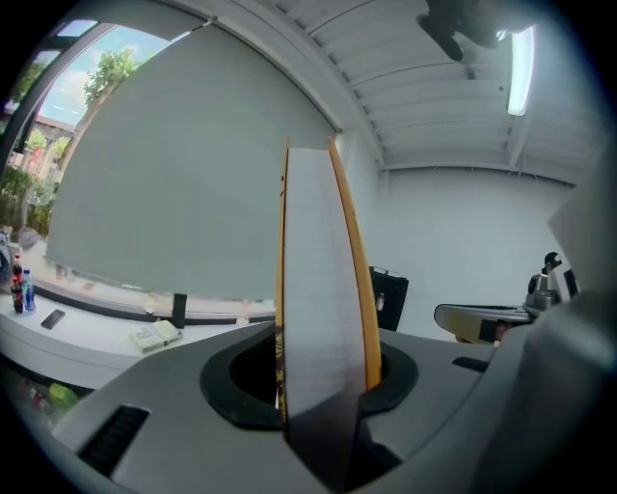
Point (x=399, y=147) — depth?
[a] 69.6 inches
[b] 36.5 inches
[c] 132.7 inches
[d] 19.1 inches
[a] 69.6 inches

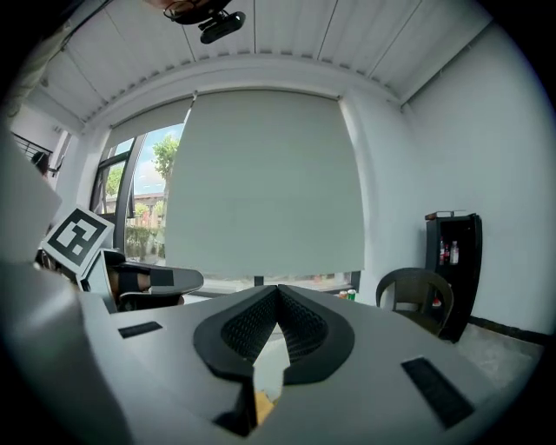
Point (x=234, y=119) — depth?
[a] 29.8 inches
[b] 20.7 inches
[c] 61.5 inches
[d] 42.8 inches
[d] 42.8 inches

